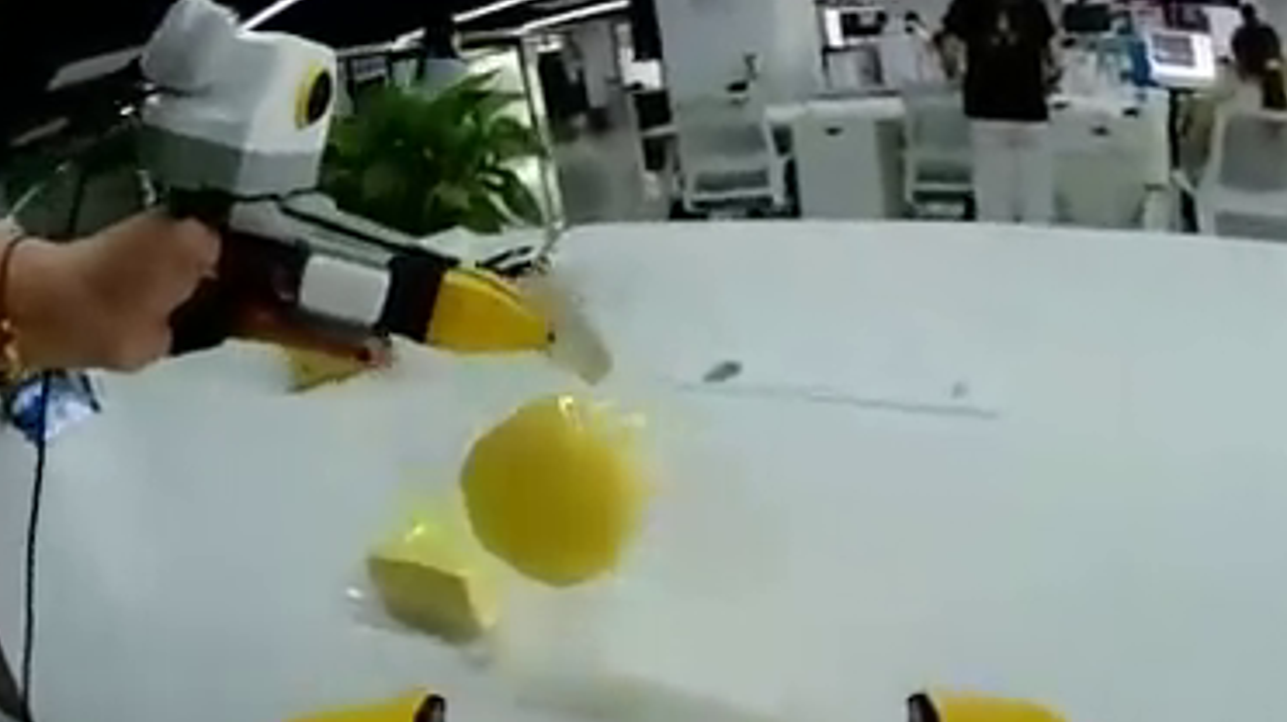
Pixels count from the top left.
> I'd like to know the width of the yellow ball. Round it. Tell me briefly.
I'd estimate 7 cm.
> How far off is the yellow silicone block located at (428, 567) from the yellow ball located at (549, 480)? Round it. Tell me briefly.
About 15 cm apart.
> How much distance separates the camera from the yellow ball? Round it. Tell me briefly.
The depth is 28 cm.
